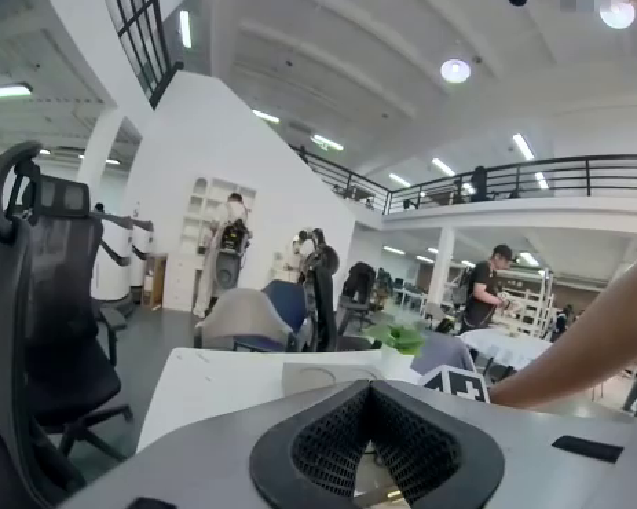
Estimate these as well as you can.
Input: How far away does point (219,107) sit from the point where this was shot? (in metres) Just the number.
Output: 3.0
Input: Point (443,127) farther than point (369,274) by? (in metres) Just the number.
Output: 1.2
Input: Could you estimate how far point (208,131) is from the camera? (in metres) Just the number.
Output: 3.0
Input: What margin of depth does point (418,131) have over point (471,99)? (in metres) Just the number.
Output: 1.5
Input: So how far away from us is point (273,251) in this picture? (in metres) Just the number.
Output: 3.4
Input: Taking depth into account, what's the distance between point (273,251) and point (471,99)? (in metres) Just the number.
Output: 5.6
